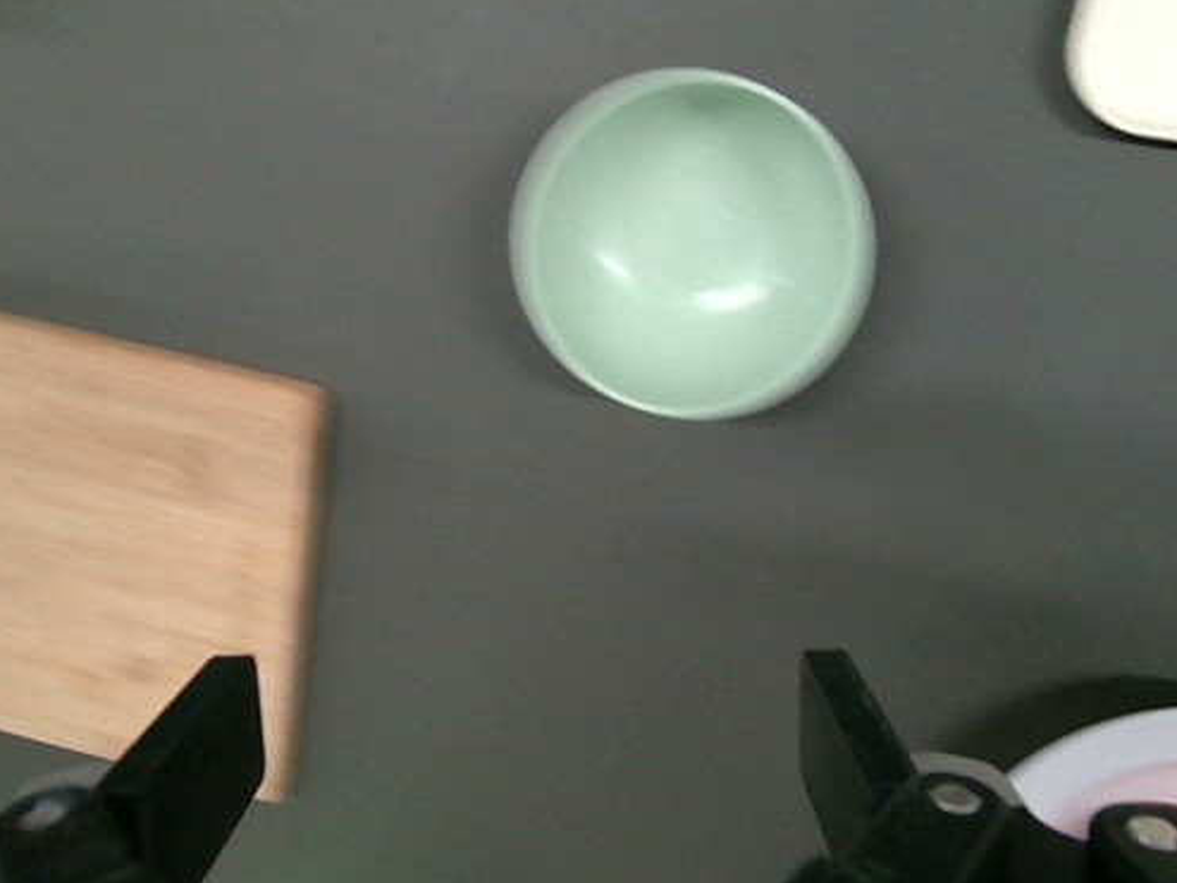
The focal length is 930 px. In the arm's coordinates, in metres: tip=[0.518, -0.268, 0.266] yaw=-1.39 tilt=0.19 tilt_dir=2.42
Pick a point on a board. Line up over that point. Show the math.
Board: pixel (68, 514)
Where the gripper would land: (648, 403)
Error right in the image ~ -0.306 m
Error up in the image ~ -0.076 m
Image right, in the arm's axes = (cos(yaw), sin(yaw)) = (cos(-1.39), sin(-1.39)) = (0.180, -0.984)
Image up, in the arm's axes = (-sin(yaw), cos(yaw)) = (0.984, 0.180)
Move = error right * image right + error up * image up = -0.306 * (0.180, -0.984) + (-0.076) * (0.984, 0.180) = (-0.130, 0.287) m
Goal = tip + move = (0.518, -0.268) + (-0.130, 0.287) = (0.388, 0.019) m
Distance to move = sqrt((-0.130)**2 + 0.287**2) = 0.315 m
Lined up before moving (within 0.02 m)? 0.315 >= 0.02, so no
